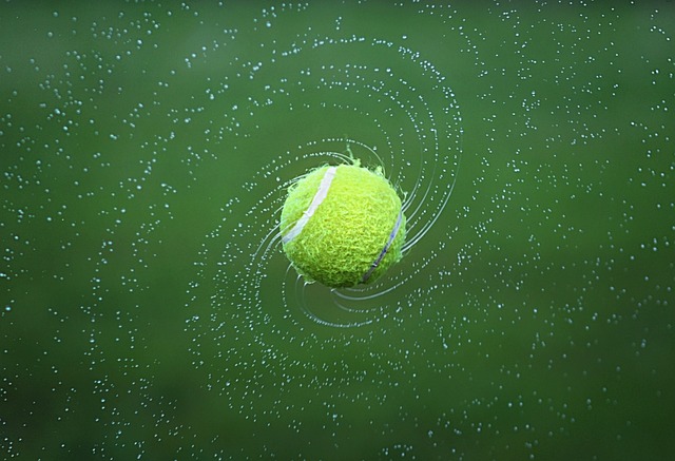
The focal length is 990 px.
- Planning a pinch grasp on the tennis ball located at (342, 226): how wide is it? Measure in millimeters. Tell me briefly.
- About 66mm, judging by the image.
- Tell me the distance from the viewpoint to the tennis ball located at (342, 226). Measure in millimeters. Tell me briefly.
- The tennis ball located at (342, 226) sits about 519mm away.
